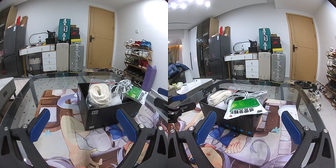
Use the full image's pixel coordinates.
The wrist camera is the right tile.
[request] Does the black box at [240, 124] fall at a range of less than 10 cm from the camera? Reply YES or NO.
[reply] NO
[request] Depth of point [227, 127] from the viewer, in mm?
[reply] 190 mm
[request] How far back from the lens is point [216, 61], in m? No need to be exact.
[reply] 2.21 m
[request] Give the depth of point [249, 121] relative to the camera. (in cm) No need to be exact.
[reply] 15 cm
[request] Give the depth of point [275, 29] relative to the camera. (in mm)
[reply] 1855 mm
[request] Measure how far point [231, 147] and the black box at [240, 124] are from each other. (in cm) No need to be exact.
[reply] 7 cm
